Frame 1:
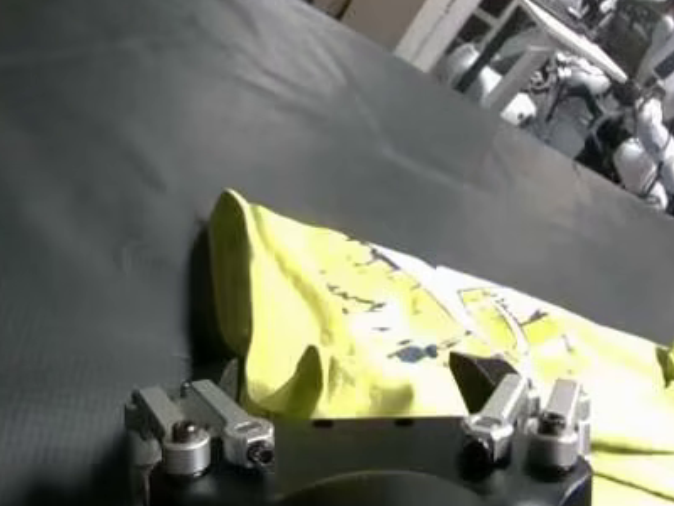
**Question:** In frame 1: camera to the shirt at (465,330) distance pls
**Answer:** 31.0 cm

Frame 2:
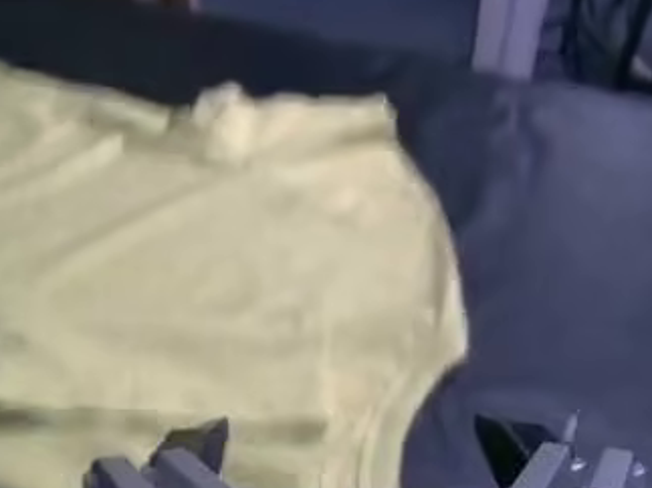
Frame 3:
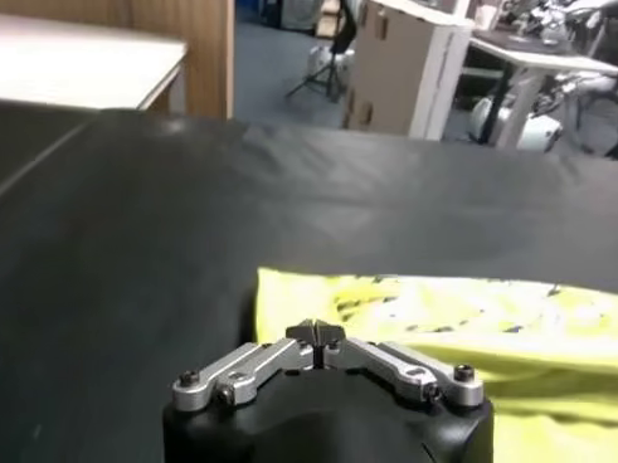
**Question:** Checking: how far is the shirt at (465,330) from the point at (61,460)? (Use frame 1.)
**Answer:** 21.1 cm

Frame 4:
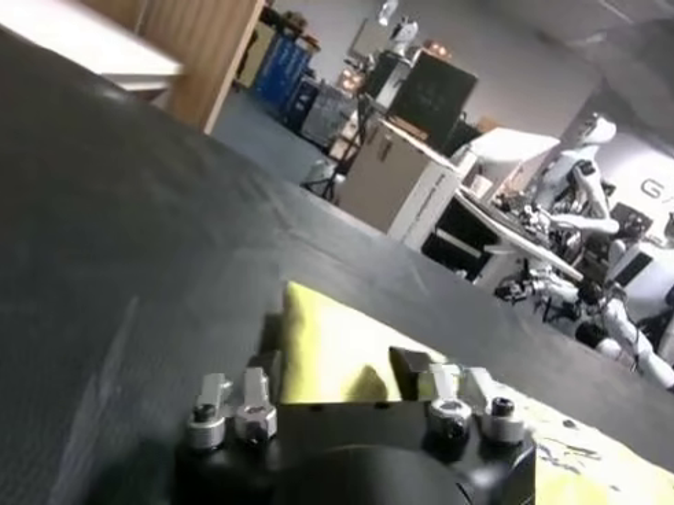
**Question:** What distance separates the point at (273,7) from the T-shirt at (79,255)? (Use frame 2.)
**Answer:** 272.6 cm

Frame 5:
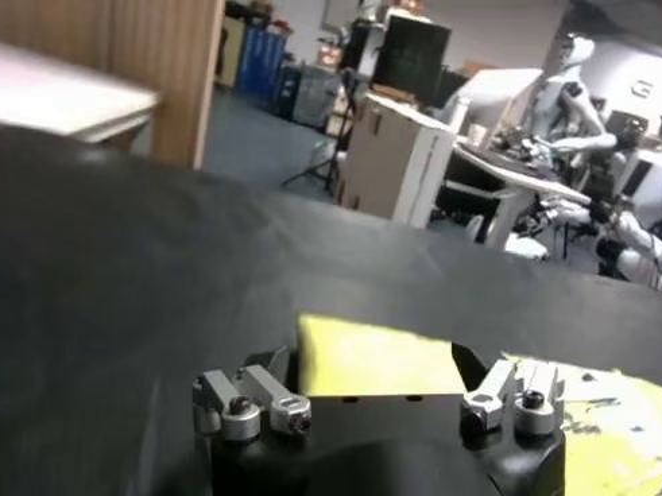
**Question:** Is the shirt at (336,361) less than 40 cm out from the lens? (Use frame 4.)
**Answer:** yes

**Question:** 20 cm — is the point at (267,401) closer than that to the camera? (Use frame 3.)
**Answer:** yes

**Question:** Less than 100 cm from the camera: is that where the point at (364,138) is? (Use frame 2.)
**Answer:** yes

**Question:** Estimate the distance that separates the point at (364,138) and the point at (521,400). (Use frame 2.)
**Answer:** 25.5 cm

